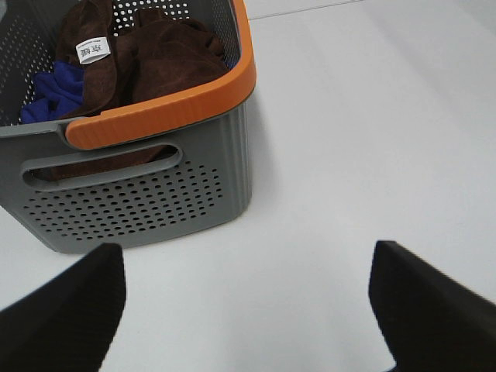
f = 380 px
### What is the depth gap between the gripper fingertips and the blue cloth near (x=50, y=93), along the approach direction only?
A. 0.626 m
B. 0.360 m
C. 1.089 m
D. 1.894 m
B

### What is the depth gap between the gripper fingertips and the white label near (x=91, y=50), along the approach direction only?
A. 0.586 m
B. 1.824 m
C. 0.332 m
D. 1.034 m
C

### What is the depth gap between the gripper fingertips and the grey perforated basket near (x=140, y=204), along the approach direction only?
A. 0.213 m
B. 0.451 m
A

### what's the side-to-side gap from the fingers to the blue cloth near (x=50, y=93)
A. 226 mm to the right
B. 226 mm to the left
B

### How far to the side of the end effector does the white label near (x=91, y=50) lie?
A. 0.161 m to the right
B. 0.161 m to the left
B

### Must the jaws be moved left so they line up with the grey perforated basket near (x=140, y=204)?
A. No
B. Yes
B

